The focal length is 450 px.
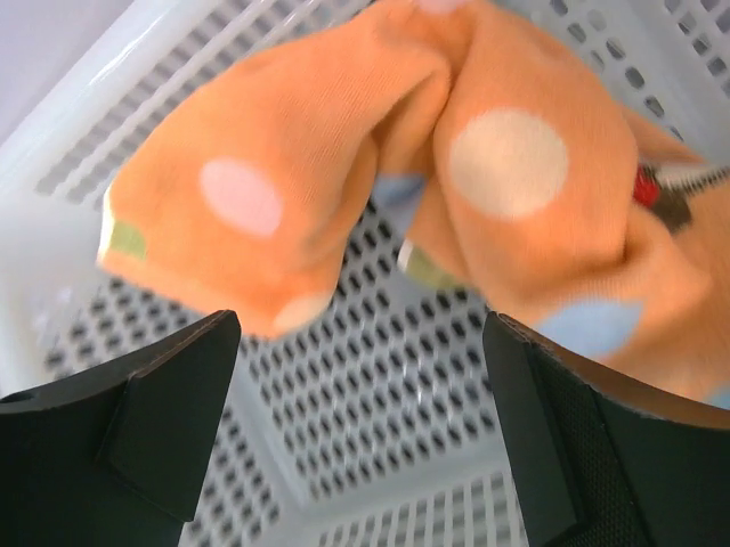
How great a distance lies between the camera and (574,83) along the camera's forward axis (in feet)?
0.55

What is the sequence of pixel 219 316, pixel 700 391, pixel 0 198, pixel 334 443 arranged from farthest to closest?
pixel 334 443, pixel 0 198, pixel 700 391, pixel 219 316

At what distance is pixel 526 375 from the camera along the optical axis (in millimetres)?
113

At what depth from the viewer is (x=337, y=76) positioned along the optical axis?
17.5cm

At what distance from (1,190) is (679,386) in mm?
299

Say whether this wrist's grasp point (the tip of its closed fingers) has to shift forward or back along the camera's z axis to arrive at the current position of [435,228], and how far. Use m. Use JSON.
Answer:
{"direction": "forward", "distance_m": 0.056}

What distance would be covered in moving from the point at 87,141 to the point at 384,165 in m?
0.14

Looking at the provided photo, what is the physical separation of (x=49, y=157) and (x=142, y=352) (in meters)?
0.15

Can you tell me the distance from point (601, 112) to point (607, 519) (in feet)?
0.48

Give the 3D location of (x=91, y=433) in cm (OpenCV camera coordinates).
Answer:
(-4.5, 2.6, 7.2)

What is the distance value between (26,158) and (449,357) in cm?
21.8

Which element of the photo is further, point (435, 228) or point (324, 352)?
point (324, 352)

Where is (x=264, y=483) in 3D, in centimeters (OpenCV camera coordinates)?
(-5.8, 11.9, 25.1)

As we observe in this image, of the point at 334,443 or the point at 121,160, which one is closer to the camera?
the point at 121,160

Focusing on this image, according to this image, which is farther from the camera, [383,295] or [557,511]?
[383,295]

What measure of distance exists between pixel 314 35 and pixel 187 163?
82mm

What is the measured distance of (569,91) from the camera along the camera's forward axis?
0.555ft

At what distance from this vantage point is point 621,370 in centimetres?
17.7

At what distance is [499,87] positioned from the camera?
175 millimetres

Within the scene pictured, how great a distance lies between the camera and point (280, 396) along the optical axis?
264 millimetres

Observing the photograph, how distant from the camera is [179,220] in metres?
0.23

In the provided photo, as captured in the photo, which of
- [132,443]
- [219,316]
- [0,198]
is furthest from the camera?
[0,198]

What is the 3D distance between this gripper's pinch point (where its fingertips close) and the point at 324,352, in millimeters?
112

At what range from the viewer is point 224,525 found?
230 millimetres

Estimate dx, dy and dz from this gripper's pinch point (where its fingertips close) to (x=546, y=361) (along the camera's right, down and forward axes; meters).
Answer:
(0.045, 0.003, -0.045)

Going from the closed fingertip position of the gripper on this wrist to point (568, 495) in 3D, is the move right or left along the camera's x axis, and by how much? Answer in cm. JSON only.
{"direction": "right", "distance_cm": 4.3}

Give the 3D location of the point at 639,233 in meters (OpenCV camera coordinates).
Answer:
(0.106, -0.016, 0.172)
